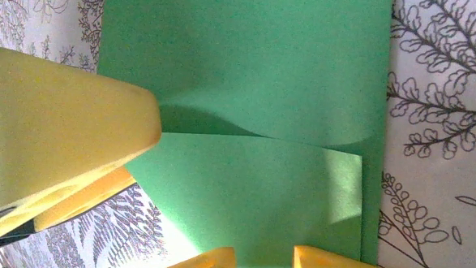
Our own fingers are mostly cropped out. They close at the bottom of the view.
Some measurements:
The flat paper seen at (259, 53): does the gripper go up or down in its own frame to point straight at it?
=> Up
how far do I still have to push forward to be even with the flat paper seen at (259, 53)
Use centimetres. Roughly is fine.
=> Approx. 2 centimetres
